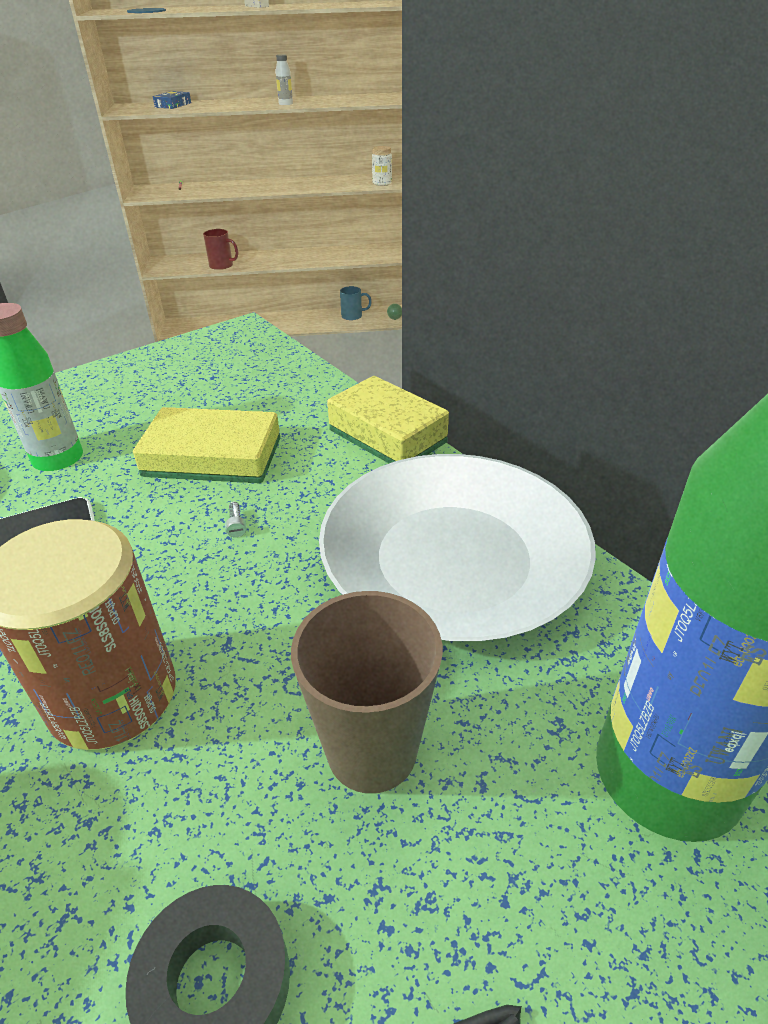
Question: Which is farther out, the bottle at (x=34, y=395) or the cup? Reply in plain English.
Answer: The bottle is further.

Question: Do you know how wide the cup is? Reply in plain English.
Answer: Best guess: 6.4 cm.

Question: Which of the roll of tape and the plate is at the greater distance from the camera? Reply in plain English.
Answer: The plate is more distant.

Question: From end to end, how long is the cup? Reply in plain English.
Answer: 10.0 cm or so.

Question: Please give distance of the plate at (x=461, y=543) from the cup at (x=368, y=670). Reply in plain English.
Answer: approx 15.3 cm

